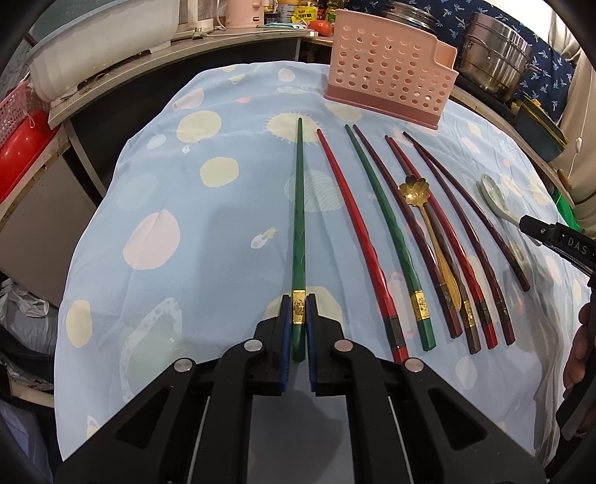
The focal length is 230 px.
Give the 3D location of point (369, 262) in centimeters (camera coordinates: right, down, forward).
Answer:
(4.7, 1.4, 14.5)

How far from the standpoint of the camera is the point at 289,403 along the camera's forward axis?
9.6cm

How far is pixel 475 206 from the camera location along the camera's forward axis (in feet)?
0.62

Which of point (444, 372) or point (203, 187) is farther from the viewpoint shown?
point (203, 187)

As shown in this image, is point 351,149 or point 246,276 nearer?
point 246,276

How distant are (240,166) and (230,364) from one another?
16.2 centimetres

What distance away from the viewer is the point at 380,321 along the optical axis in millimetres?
126

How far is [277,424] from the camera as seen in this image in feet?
0.29

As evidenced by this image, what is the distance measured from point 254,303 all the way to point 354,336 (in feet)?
0.20

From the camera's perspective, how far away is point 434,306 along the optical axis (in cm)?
13.3

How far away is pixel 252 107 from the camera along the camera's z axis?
0.798 ft

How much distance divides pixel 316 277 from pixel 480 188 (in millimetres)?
246

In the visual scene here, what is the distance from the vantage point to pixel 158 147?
19.5cm

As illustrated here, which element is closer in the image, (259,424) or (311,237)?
(259,424)

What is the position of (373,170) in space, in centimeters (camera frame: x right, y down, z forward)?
(6.9, -6.6, 19.5)

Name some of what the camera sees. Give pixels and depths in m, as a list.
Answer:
- table (157, 209): 0.152 m
- green chopstick (299, 209): 0.163 m

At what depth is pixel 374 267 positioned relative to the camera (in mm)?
142

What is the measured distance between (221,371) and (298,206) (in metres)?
0.13
